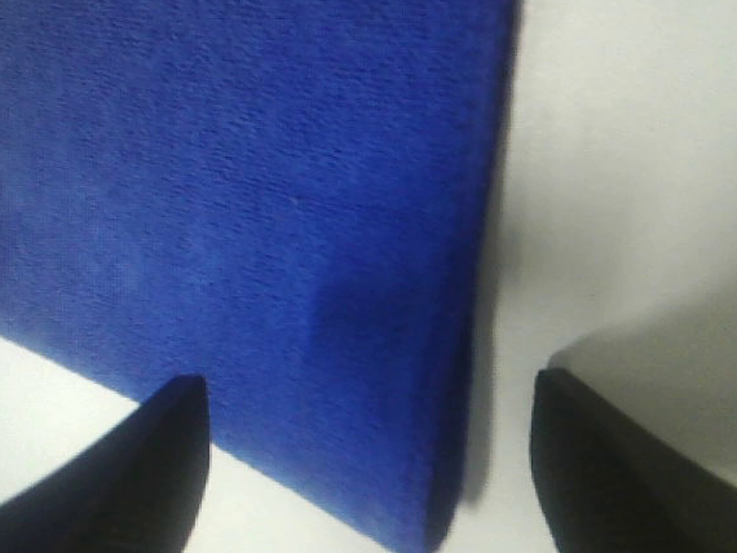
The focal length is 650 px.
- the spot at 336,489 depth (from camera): 154 mm
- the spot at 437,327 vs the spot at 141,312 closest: the spot at 437,327
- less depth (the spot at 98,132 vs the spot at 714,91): the spot at 714,91
